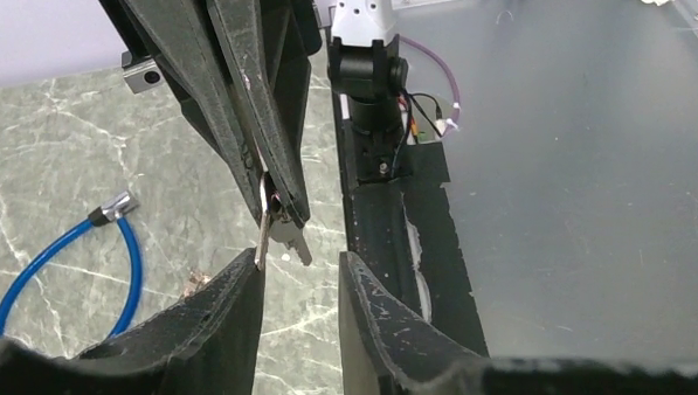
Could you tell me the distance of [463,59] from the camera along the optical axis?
75.1 centimetres

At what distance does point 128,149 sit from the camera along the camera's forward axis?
28.82 inches

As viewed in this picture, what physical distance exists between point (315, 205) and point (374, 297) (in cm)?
52.8

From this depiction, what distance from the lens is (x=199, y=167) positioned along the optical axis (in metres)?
0.69

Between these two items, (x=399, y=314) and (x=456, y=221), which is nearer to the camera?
(x=399, y=314)

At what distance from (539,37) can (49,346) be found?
771 millimetres

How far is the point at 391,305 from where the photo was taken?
101mm

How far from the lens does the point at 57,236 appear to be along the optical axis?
2.132 feet

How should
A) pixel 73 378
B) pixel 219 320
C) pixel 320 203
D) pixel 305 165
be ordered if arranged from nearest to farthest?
pixel 73 378 → pixel 219 320 → pixel 320 203 → pixel 305 165

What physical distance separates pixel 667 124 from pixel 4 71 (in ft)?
3.52

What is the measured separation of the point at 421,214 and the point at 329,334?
0.18m

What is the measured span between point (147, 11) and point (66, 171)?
2.263ft

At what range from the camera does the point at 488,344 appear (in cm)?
50.1

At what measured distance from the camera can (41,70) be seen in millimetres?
907

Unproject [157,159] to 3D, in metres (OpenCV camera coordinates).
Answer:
(-0.276, -0.054, 0.711)

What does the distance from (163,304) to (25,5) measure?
1.949 feet

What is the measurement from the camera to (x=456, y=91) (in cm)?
71.1

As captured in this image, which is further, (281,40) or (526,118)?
(526,118)

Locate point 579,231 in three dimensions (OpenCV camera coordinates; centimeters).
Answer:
(25.1, 3.8, 56.4)

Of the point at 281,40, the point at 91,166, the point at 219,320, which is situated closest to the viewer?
the point at 219,320

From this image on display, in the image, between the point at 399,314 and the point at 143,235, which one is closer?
the point at 399,314

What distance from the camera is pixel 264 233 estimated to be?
0.14 m

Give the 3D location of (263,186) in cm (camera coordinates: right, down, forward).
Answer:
(-2.4, -0.3, 14.2)
